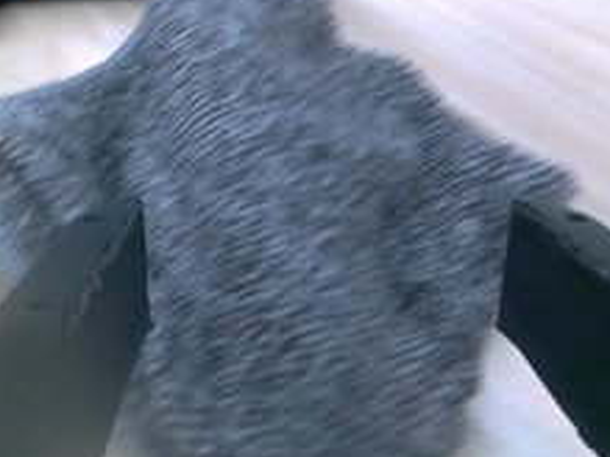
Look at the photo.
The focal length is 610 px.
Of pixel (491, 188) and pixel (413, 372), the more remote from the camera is pixel (491, 188).
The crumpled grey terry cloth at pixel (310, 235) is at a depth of 132 mm.
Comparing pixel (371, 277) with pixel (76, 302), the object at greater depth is pixel (371, 277).
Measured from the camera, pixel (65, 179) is 148 mm away.
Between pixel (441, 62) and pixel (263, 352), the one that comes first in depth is pixel (263, 352).
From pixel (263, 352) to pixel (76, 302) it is 53 mm.
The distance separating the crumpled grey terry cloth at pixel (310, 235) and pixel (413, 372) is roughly 35 mm.
